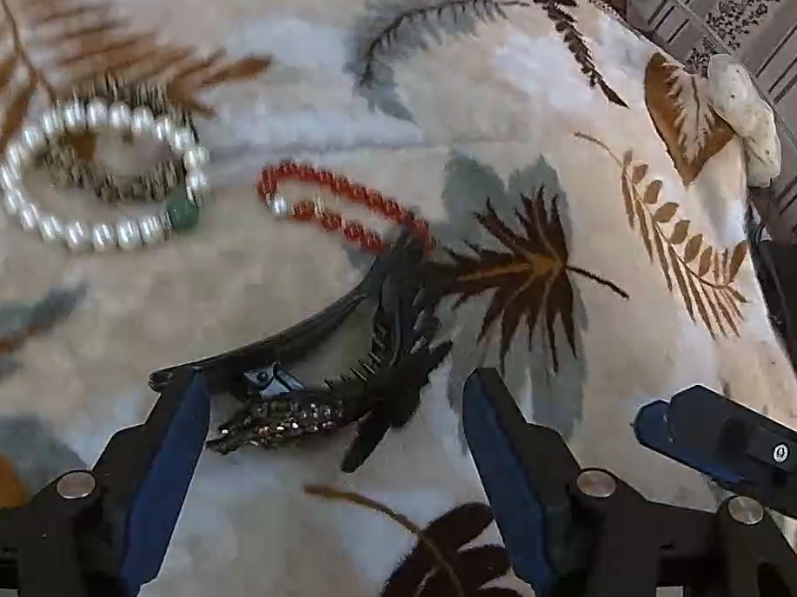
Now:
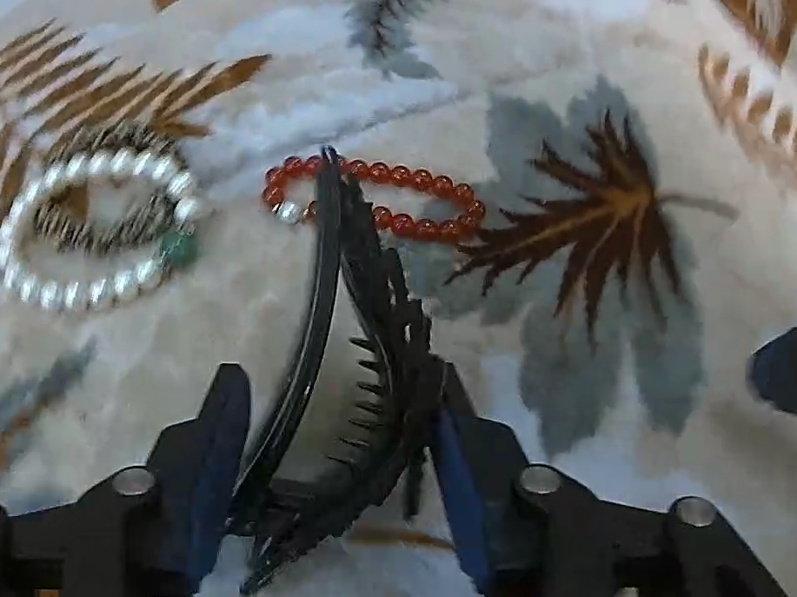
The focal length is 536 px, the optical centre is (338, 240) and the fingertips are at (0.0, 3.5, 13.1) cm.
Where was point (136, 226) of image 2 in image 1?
[148, 184]
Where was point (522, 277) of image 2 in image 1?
[456, 305]
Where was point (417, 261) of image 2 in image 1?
[379, 274]
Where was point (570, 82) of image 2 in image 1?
[516, 154]
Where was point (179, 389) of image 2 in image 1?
[165, 343]
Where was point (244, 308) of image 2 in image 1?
[233, 280]
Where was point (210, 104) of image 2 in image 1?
[219, 89]
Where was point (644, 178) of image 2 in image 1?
[560, 249]
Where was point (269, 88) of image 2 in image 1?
[271, 89]
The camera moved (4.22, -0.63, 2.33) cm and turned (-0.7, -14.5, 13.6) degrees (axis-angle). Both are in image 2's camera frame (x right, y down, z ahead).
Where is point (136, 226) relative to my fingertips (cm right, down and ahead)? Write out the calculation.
Match in image 1: (148, 184)
Lens distortion: small
With the camera's turn undone = (148, 184) rotated by (0.7, 14.5, -13.6) degrees = (282, 209)
Disparity in x = 282 - 136 = 146 px
Pixels from centre = 282 - 338 = -56 px
Depth = (focal length × move right - pixels from centre × move ahead) / disparity = (536 × 4.22 - (-56) × 2.33) / 146 = (2261.92 - (-130.48)) / 146 = 2392.4 / 146 = 16.4 cm
Right of the camera ≈ -6.5 cm
Down from the camera ≈ -0.5 cm
From the fingertips = (right, down, depth) - fingertips = (-6.5, -0.5, 16.4) - (0.0, 3.5, 13.1) = (-6.5, -4.0, 3.3) cm
Between the fingers? no
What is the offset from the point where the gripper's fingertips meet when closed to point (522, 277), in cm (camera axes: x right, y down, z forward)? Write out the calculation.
Match in image 1: (456, 305)
Lens distortion: small
With the camera's turn undone = (456, 305) rotated by (0.7, 14.5, -13.6) degrees = (622, 255)
Disparity in x = 622 - 522 = 100 px
Pixels from centre = 622 - 338 = 284 px
Depth = (focal length × move right - pixels from centre × move ahead) / disparity = (536 × 4.22 - 284 × 2.33) / 100 = (2261.92 - 661.72) / 100 = 1600.2 / 100 = 16.0 cm
Right of the camera ≈ 5.8 cm
Down from the camera ≈ 1.1 cm
From the fingertips = (right, down, depth) - fingertips = (5.8, 1.1, 16.0) - (0.0, 3.5, 13.1) = (5.8, -2.4, 2.9) cm
Between the fingers? no
